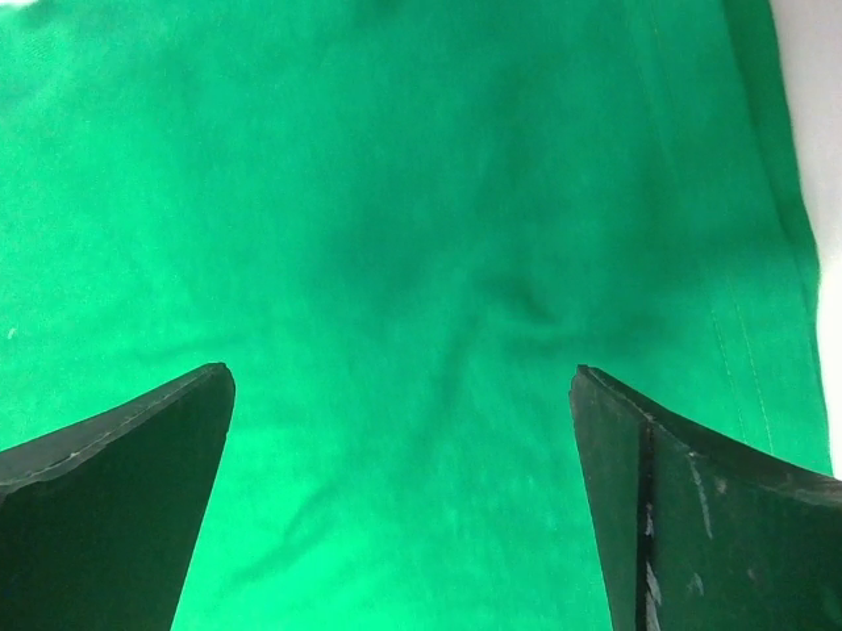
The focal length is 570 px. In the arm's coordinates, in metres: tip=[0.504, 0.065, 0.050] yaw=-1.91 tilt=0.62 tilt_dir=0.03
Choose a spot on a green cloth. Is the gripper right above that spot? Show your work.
Green cloth: at (408, 203)
Spot straight below the gripper: (420, 344)
Error right in the picture ≈ -0.003 m
Error up in the picture ≈ 0.044 m
Picture right, in the arm's axes = (cos(yaw), sin(yaw)) = (cos(-1.91), sin(-1.91)) = (-0.333, -0.943)
Picture up, in the arm's axes = (-sin(yaw), cos(yaw)) = (0.943, -0.333)
Move = error right × picture right + error up × picture up = -0.003 × (-0.333, -0.943) + 0.044 × (0.943, -0.333) = (0.042, -0.012) m
Target = tip + move = (0.504, 0.065) + (0.042, -0.012) = (0.546, 0.053) m
Distance to move = √(0.042² + (-0.012)²) = 0.044 m
Lined up (within 0.02 m)? 0.044 ≥ 0.02, so no
